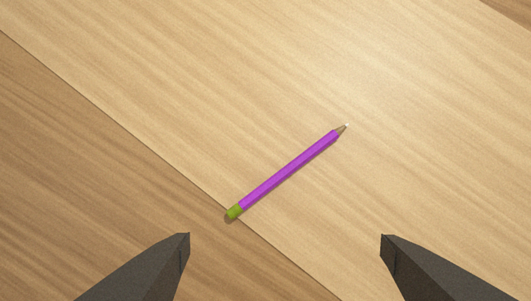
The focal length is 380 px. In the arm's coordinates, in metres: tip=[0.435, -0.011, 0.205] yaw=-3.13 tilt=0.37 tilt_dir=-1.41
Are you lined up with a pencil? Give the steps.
Pencil: at (285, 172)
Where the gripper would land: (284, 232)
Error right in the image: about 0.001 m
Error up in the image: about 0.049 m
Image right, in the arm's axes = (cos(yaw), sin(yaw)) = (cos(-3.13), sin(-3.13)) = (-1.000, -0.012)
Image up, in the arm's axes = (-sin(yaw), cos(yaw)) = (0.012, -1.000)
Move = error right * image right + error up * image up = 0.001 * (-1.000, -0.012) + 0.049 * (0.012, -1.000) = (0.000, -0.049) m
Goal = tip + move = (0.435, -0.011) + (0.000, -0.049) = (0.435, -0.060) m
Distance to move = sqrt(0.000^2 + (-0.049)^2) = 0.049 m
Lined up (within 0.02 m)? 0.049 >= 0.02, so no
